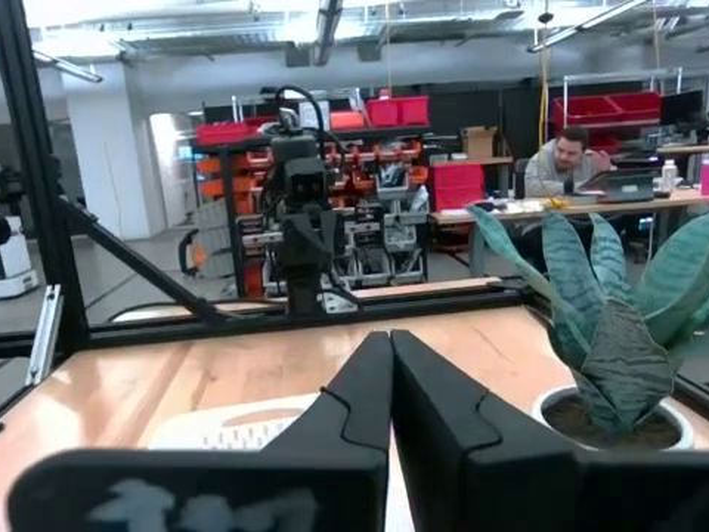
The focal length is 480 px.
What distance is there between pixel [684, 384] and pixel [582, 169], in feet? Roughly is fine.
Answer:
The distance is about 8 feet.
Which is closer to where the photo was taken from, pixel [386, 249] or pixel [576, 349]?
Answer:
I'd say pixel [576, 349].
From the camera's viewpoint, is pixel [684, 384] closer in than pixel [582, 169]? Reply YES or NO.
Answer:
YES
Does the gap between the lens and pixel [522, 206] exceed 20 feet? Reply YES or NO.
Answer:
NO
